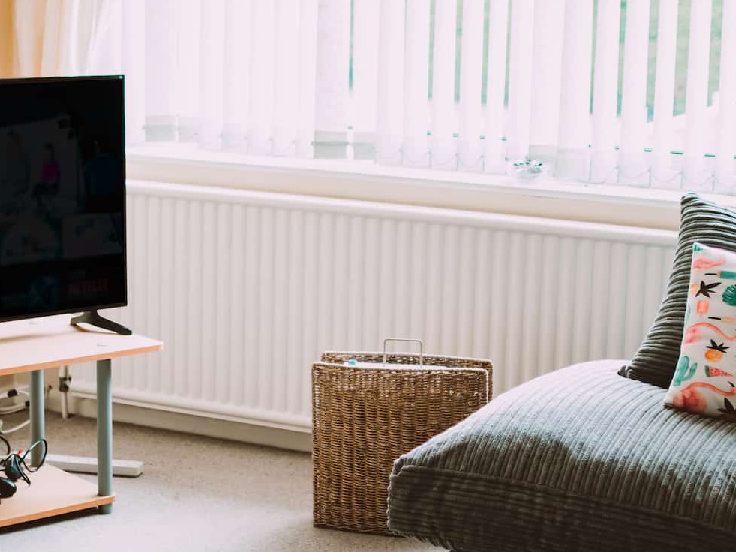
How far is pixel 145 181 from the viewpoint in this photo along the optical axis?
414 centimetres

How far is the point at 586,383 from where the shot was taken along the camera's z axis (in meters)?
2.93

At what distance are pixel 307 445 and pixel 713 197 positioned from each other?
134 centimetres

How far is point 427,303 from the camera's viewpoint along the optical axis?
149 inches

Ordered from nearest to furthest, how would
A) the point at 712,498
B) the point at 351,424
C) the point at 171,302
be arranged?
the point at 712,498, the point at 351,424, the point at 171,302

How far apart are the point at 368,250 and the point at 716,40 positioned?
1058 millimetres

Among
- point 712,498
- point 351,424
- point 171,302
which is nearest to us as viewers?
point 712,498

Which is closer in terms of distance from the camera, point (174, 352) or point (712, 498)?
point (712, 498)

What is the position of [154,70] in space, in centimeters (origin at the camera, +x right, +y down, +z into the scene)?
(-63, -61, 407)

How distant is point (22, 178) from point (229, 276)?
2.73 feet

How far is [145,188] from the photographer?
403 cm

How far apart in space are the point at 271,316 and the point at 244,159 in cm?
47

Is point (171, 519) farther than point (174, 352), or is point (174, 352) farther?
point (174, 352)

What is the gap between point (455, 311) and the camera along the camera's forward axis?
3.74 meters

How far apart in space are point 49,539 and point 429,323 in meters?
1.17

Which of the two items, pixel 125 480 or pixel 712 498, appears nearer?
pixel 712 498

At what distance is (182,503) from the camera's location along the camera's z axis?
3568 millimetres

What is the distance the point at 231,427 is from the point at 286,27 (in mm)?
1188

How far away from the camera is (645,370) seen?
9.86ft

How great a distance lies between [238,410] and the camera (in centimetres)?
405

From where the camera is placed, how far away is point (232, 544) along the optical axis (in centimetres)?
331

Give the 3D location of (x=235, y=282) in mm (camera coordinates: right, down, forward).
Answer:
(-381, 18, 3971)

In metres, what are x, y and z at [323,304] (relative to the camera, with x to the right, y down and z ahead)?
(-0.12, 0.08, 3.88)
